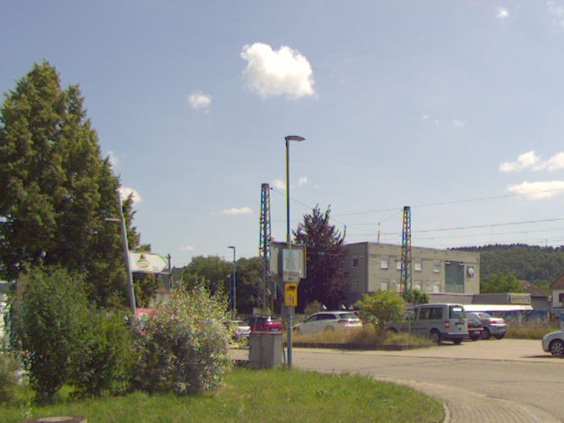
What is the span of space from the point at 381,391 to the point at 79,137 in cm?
2001

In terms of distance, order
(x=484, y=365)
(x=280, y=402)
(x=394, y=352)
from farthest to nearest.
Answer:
(x=394, y=352) → (x=484, y=365) → (x=280, y=402)

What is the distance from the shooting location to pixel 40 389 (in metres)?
13.5

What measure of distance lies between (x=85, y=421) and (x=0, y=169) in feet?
69.2

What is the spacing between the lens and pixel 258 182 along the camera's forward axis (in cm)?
5549

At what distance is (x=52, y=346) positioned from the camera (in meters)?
13.3

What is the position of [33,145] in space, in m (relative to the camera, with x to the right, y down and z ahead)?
(-9.50, -2.35, 29.20)

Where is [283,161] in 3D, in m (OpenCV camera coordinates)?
(0.07, -1.29, 20.70)

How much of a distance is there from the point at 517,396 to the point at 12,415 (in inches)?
362

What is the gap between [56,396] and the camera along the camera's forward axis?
13.2 metres

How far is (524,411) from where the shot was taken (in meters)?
11.4

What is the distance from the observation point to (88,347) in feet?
45.2

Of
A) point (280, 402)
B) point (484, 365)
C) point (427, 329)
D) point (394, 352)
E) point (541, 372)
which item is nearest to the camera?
point (280, 402)

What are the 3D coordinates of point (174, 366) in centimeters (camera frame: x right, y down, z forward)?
(-214, 299, 1455)

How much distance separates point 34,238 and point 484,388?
19.2m

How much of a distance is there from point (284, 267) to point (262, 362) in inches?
105

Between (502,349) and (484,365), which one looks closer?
(484,365)

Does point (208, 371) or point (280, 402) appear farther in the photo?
point (208, 371)

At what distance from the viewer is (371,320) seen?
110ft

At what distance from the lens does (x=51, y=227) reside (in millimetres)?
29352

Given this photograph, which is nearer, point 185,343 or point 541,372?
point 185,343

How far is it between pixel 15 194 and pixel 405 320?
1782cm

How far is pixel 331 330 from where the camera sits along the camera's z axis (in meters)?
34.9
